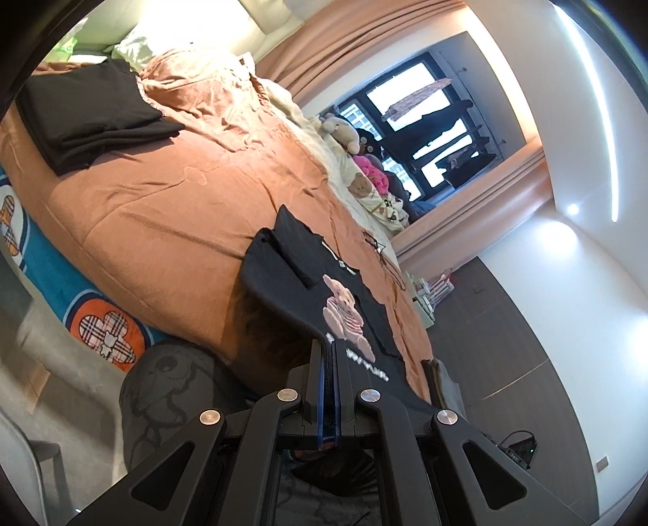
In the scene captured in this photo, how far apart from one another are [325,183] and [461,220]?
140.5cm

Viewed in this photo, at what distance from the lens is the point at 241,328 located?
0.982ft

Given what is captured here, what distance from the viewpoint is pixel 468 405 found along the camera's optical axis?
146.9 cm

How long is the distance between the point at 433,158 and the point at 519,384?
85.74 inches

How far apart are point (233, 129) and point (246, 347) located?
2.217 ft

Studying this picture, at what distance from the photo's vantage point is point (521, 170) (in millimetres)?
1530

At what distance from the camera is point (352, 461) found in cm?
45.4

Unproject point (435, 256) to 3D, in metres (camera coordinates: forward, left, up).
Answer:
(2.122, -1.019, 0.225)

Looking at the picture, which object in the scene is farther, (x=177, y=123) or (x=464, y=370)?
(x=464, y=370)

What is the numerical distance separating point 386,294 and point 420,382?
1.286 ft

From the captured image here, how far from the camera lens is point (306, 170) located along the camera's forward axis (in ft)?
3.40

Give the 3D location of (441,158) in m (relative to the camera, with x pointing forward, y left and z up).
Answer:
(2.113, -1.191, 1.244)

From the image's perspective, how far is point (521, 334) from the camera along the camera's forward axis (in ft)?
4.80

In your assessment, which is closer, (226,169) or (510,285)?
(226,169)

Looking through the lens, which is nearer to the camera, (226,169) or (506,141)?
(226,169)

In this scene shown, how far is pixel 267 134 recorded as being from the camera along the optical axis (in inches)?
34.53

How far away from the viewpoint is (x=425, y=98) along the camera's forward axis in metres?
1.60
